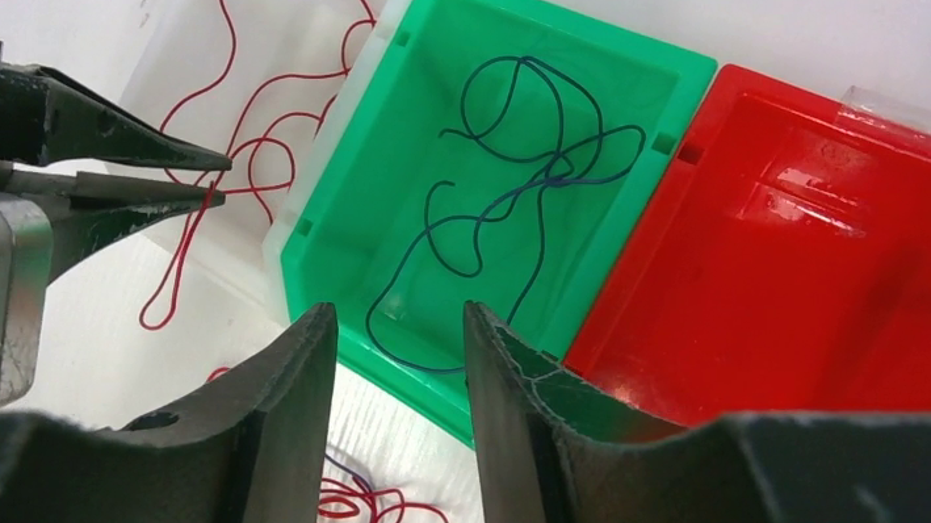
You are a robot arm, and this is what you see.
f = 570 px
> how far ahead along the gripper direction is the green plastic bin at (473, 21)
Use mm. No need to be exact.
Estimated 150 mm.
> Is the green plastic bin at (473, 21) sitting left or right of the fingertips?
Confirmed: right.
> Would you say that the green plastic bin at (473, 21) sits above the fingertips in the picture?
Yes.
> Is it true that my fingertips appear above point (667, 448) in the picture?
Yes.
